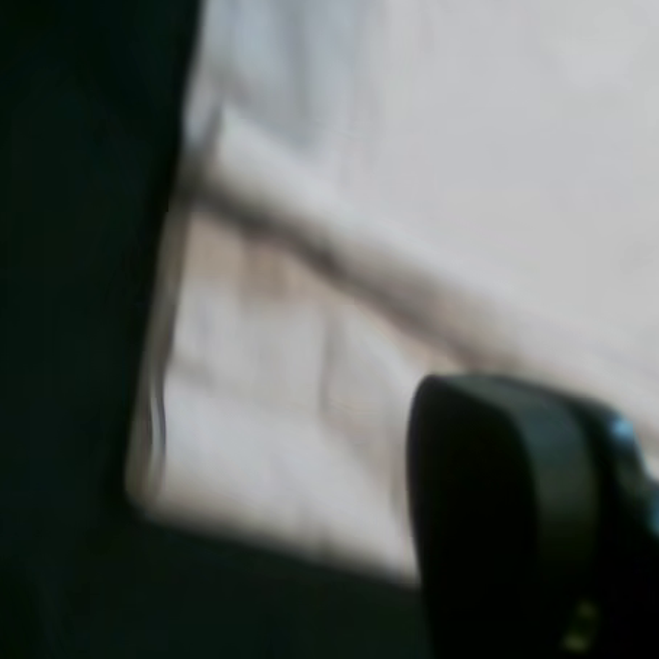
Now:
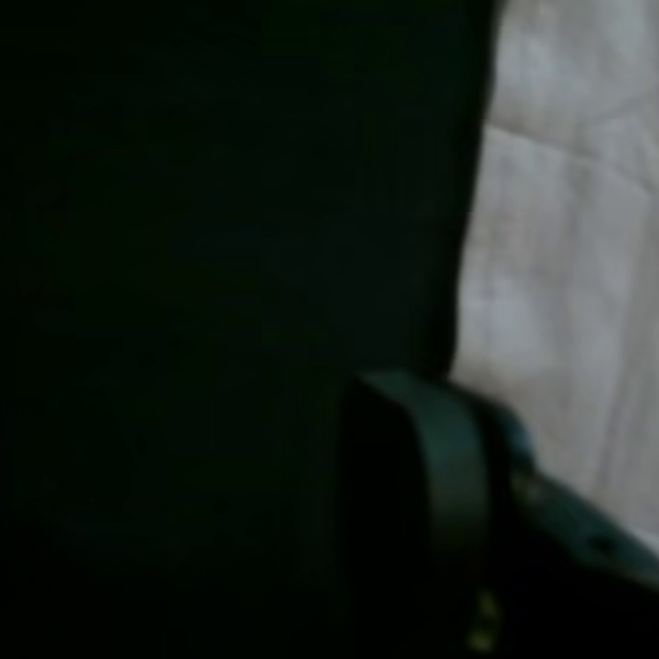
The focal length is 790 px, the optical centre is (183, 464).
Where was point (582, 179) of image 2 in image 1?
[162, 468]
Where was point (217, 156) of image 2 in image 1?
out of view
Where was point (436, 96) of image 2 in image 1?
out of view
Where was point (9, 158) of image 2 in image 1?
out of view
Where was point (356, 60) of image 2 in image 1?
out of view
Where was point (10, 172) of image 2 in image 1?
out of view
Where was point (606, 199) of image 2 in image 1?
[189, 489]
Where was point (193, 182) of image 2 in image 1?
out of view
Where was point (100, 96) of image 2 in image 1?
out of view
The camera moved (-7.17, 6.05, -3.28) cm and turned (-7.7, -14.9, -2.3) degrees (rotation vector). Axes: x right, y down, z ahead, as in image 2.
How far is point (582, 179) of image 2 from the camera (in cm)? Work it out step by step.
Same point in image 1: (162, 468)
Lens distortion: small
Without the rotation = (162, 468) rotated by (7.7, 14.9, 2.3) degrees = (374, 363)
Disparity in x = 374 − 582 = -208 px
Pixels from centre = 374 − 183 = 191 px
Depth = (focal length × move right − pixels from centre × move ahead) / disparity = (790 × (-7.17) − 191 × (-3.28)) / (-208) = (-5664.3 − (-626.48)) / (-208) = -5037.82 / (-208) = 24.2 cm
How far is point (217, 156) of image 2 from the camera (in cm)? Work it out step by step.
Same point in image 1: out of view, so can't triangulate
Depth by eye ≈ 23.1 cm
